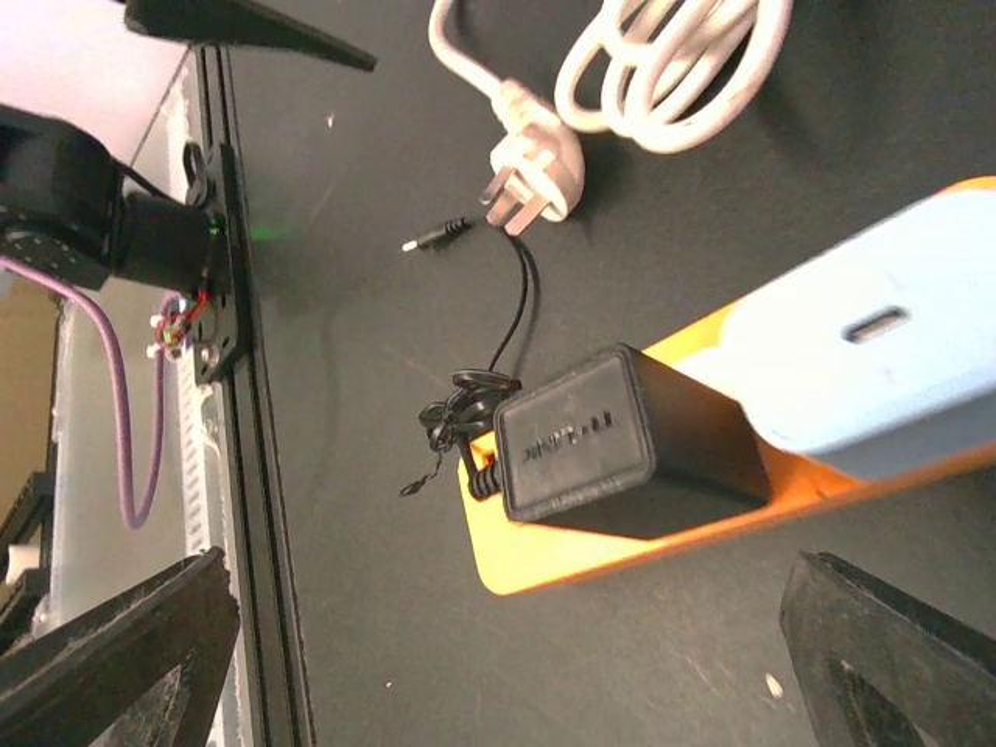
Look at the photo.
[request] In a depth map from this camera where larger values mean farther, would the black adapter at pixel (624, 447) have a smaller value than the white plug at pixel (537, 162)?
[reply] Yes.
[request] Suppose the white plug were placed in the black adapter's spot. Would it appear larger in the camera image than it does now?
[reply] Yes.
